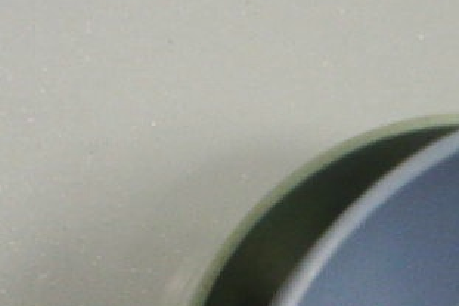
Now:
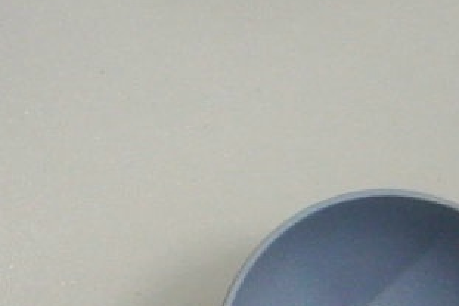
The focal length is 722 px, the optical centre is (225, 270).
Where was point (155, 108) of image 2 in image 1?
out of view
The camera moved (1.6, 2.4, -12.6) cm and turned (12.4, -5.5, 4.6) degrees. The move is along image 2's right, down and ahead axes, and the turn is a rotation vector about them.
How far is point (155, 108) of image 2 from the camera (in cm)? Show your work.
Match in image 1: out of view, so can't triangulate
Depth ≈ 34.7 cm
